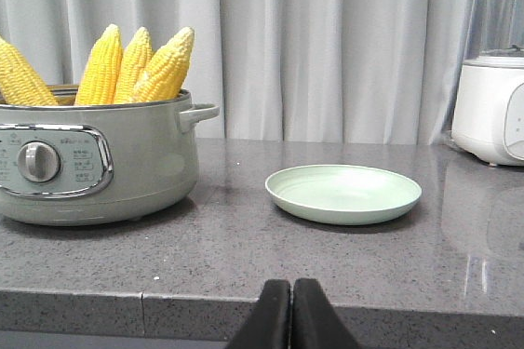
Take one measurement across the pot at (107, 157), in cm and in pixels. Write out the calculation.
Physical size ~ 12.1 cm
Endpoints: (107, 105), (107, 221)
Apparent size = 221 - 105 = 116 px
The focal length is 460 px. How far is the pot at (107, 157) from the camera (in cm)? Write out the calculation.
Depth = focal length * physical size / apparent size = 460 * 12.1 / 116 = 48.0 cm
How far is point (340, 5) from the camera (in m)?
0.88
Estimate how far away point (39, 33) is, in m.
0.94
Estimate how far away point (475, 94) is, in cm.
79.5
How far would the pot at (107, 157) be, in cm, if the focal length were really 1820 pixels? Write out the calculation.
Depth = focal length * physical size / apparent size = 1820 * 12.1 / 116 = 189.8 cm
